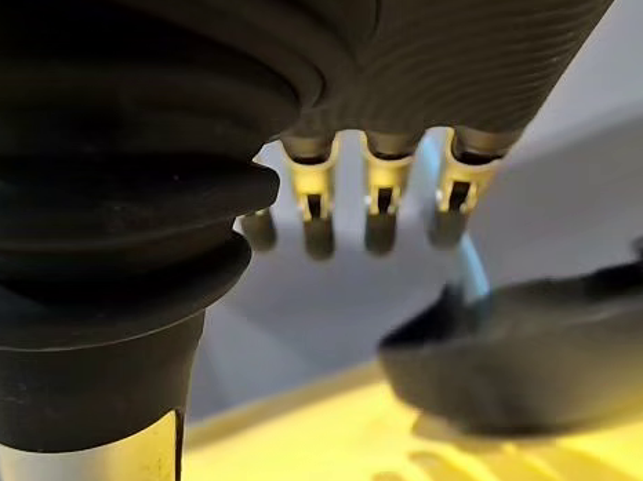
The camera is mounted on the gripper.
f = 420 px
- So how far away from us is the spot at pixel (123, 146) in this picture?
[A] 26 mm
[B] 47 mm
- B
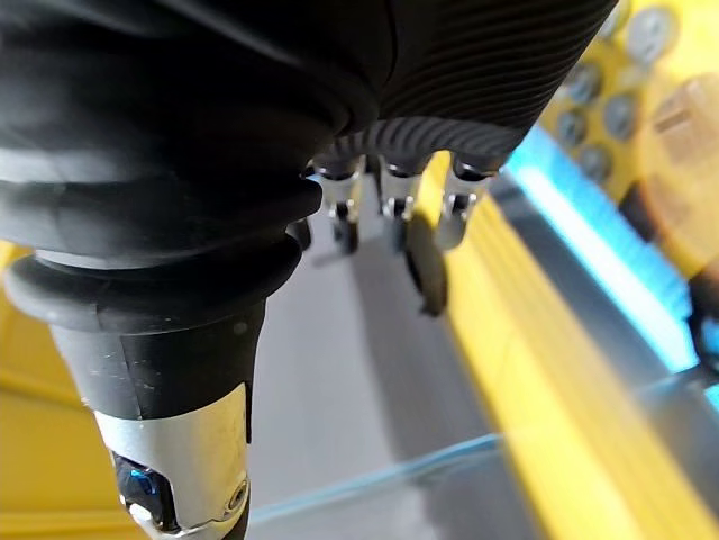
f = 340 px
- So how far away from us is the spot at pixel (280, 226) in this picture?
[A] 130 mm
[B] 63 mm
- B
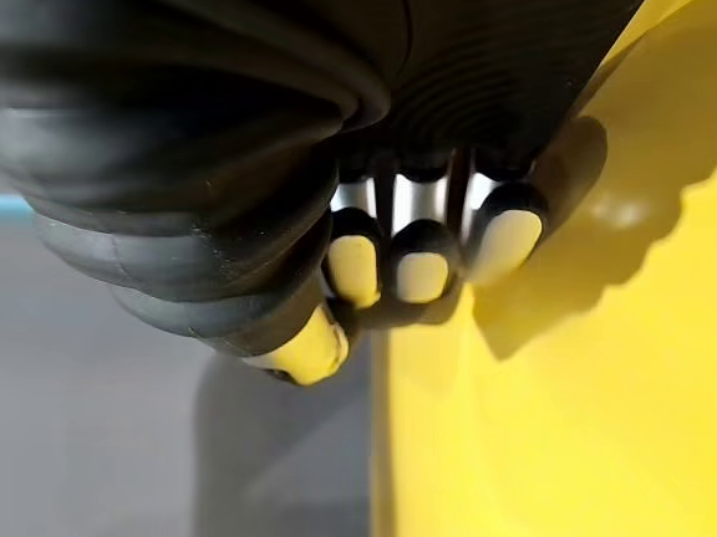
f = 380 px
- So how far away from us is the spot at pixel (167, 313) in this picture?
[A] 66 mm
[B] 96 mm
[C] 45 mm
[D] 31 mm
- A
